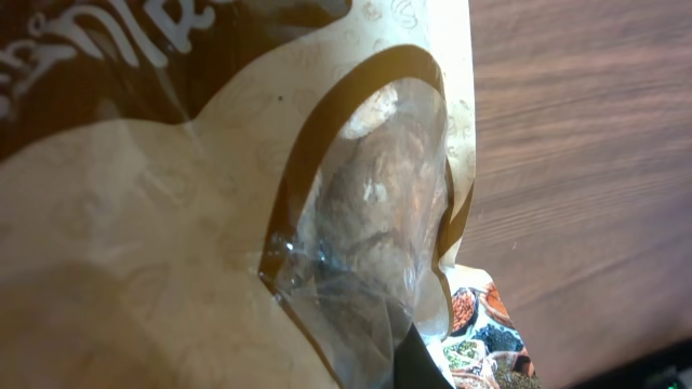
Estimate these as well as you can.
What margin of depth does the spot at <551, 238> have over the spot at <470, 45>? In inches, please. Just the number.
3.4
Which is closest to the camera between the spot at <649, 112> and the spot at <599, 302>?
spot at <649, 112>
Relative to the spot at <585, 243>, how far back does the spot at <674, 252> sit? In inches, please. Just the number.
1.9
Can you estimate how far the spot at <470, 45> is from the spot at <633, 142>? In inches, please. Just the number.
5.4
How far off is the spot at <633, 142> from whoever took this picture? In inches, please. Just the number.
8.2
How far do you reckon the spot at <674, 252> is from the spot at <649, 112>? In inches, please. Just the number.
6.9
Estimate, in the real 3D scene, the distance from the spot at <599, 302> to the spot at <585, 243>. In inches, please. Just the number.
3.7
